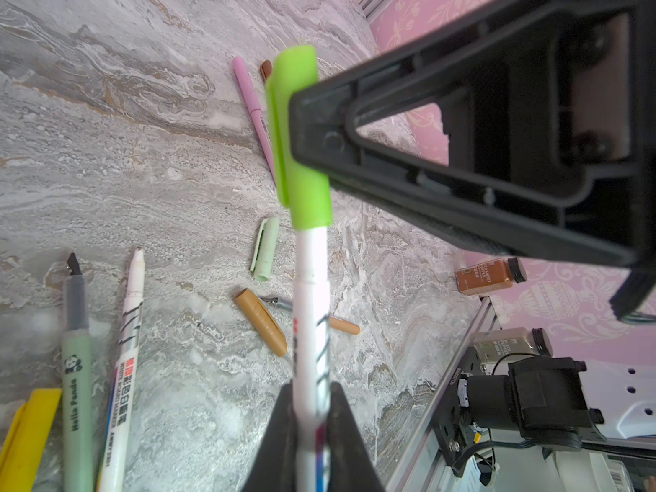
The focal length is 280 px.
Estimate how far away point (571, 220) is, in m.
0.064
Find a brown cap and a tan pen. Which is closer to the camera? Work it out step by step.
Brown cap: pixel (251, 306), depth ≈ 21.8 cm
Tan pen: pixel (337, 323), depth ≈ 28.2 cm
Depths: 21.8 < 28.2
Closer: brown cap
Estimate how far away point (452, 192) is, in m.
0.069
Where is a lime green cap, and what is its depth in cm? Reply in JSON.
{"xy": [304, 194], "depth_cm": 7.2}
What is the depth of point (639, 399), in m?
0.277
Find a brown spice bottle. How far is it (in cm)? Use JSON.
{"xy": [483, 278], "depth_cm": 52.0}
